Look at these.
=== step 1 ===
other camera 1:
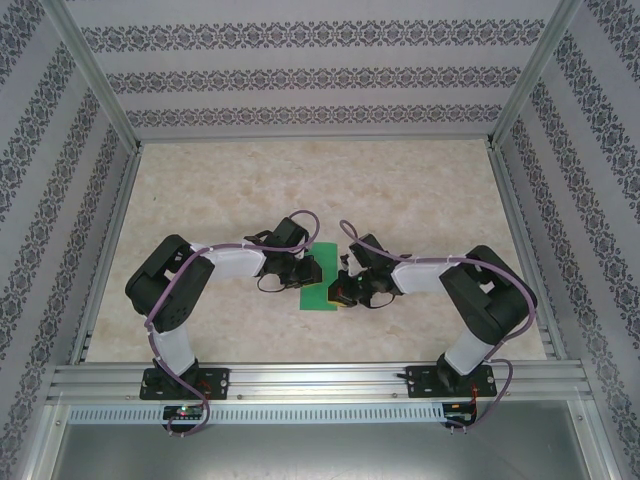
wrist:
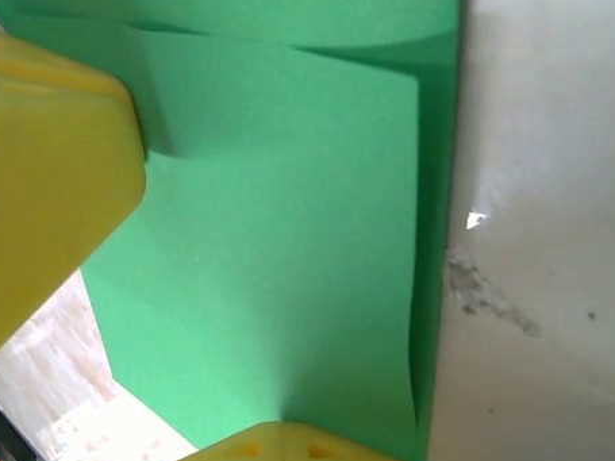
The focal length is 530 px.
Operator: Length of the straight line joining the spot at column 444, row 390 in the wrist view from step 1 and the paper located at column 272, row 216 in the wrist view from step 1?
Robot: 3.0 centimetres
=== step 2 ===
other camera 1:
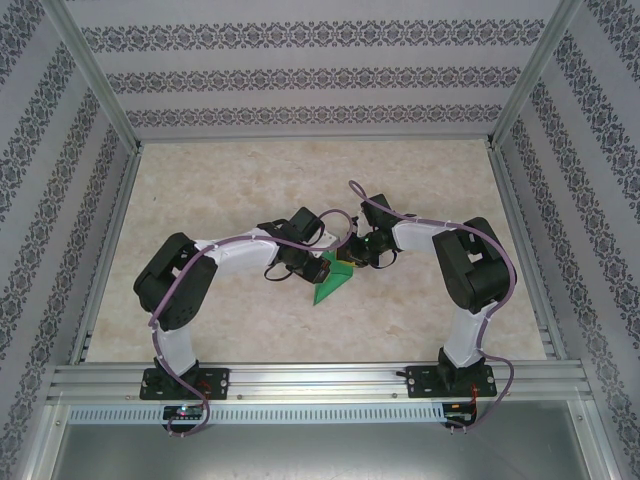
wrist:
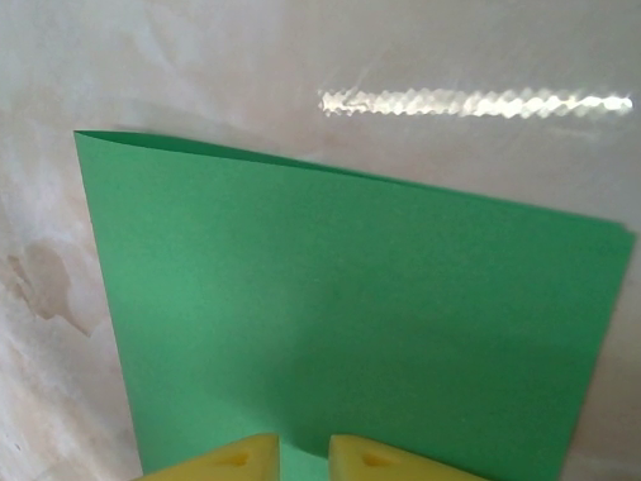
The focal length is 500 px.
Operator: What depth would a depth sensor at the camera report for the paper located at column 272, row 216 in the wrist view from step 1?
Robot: 7.0 centimetres
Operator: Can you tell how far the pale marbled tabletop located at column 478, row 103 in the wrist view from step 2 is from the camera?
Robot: 5.8 centimetres
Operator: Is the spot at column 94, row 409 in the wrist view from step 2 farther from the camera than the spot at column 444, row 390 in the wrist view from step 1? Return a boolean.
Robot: true
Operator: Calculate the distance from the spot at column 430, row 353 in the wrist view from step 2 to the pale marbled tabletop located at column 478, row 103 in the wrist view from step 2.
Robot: 3.4 centimetres
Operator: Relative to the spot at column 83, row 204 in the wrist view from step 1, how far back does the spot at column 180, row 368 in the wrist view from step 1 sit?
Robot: 3.9 centimetres
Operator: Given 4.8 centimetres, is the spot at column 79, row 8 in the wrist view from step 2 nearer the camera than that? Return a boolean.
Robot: false
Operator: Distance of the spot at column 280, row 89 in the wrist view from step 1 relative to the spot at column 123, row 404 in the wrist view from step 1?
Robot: 12.0 centimetres
